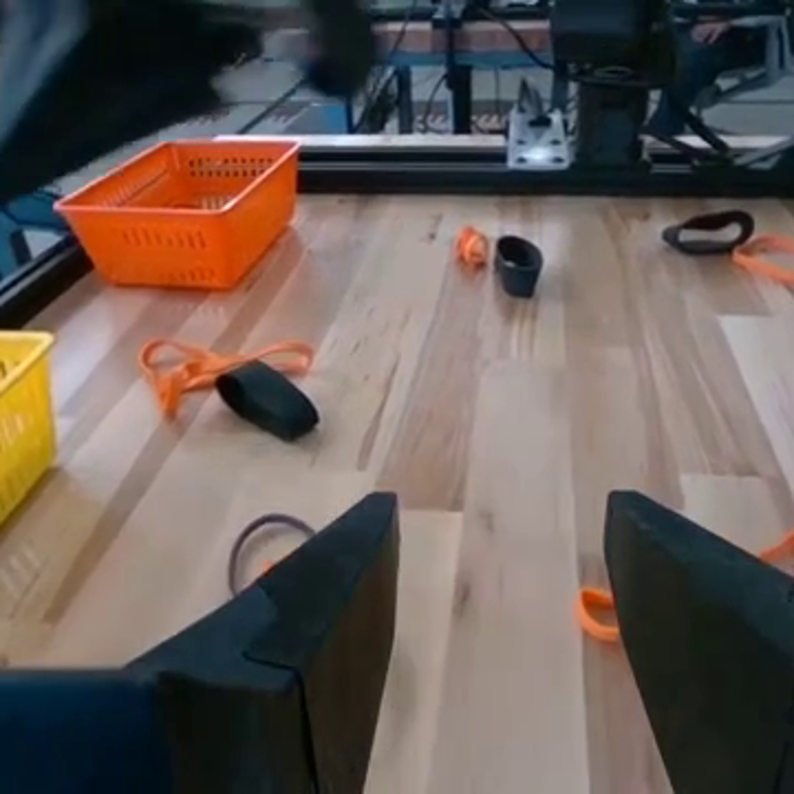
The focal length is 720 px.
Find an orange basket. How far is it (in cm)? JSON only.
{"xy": [184, 217], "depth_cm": 42.5}
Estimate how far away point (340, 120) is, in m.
1.61
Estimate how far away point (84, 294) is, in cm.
45.9
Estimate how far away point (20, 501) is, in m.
0.30
